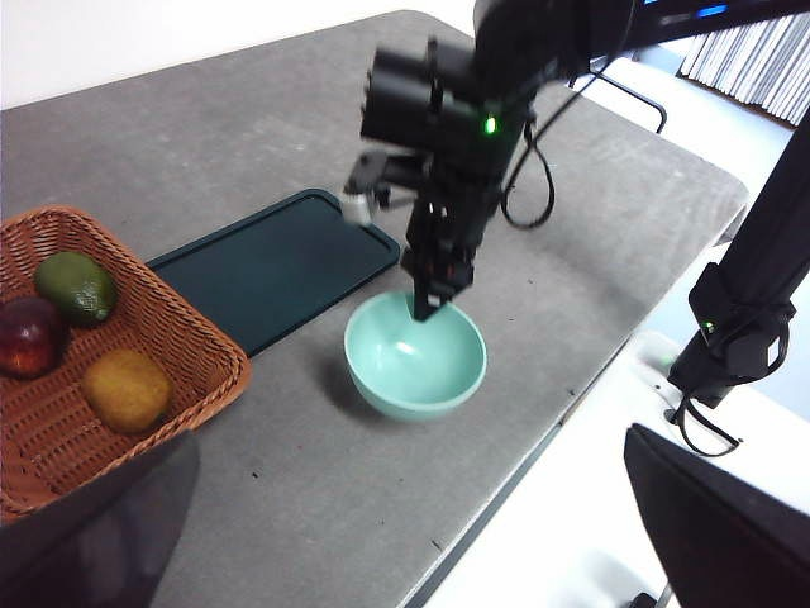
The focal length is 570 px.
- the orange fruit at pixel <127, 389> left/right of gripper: left
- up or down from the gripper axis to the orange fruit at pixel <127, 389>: down
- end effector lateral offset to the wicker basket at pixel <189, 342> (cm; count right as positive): -19.7
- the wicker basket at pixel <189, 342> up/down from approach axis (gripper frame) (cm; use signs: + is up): -13.5
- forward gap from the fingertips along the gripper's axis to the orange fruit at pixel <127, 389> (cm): 29.3
